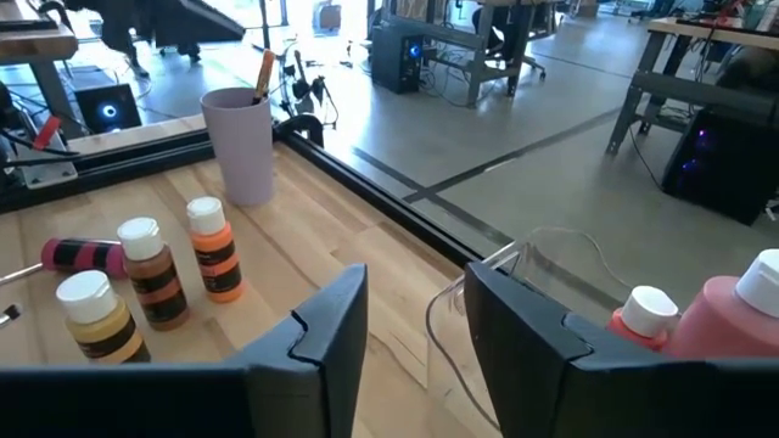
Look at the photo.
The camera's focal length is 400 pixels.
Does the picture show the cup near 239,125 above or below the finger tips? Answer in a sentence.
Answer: In the picture, the cup near 239,125 is above the finger tips.
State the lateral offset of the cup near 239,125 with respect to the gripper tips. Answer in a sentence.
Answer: To line the gripper up with the cup near 239,125, it needs to move 7.0 inches to the left.
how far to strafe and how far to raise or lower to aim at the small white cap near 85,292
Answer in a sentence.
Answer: The sideways and vertical offset from the gripper's axis to the small white cap near 85,292 is 7.8 inches to the left and 2.9 inches down.
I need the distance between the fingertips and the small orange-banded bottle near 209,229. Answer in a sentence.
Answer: The small orange-banded bottle near 209,229 is located 10.6 inches from the end effector's fingertips.
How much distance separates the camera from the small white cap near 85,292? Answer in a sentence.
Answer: Seen from the camera, the small white cap near 85,292 lies at a depth of 9.5 inches.
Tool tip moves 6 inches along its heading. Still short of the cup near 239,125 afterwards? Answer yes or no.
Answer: yes
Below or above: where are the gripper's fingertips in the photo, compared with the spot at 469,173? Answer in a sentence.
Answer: The gripper's fingertips appear below the spot at 469,173 in the photo.
